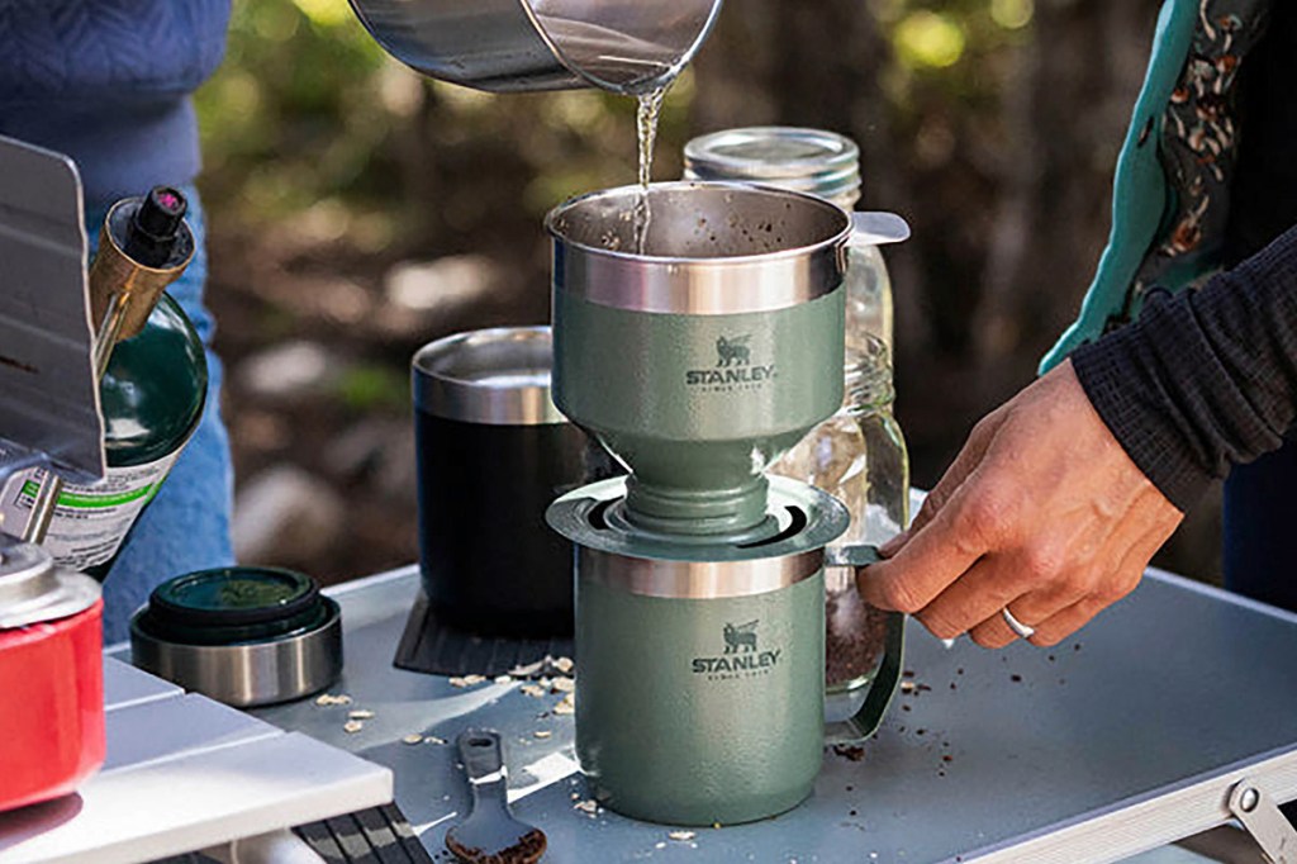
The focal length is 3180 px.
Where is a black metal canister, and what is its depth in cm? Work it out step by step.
Location: (494, 483)
Edge pixels: (487, 330), (507, 636)
Size in pixels = sqrt((507 - 487)**2 + (636 - 330)**2) = 307 px
True size ~ 11.8 cm
Depth = focal length * true size / size in pixels = 3180 * 11.8 / 307 = 122.2 cm
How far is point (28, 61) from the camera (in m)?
1.31
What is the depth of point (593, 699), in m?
1.08
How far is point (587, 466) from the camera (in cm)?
121.9
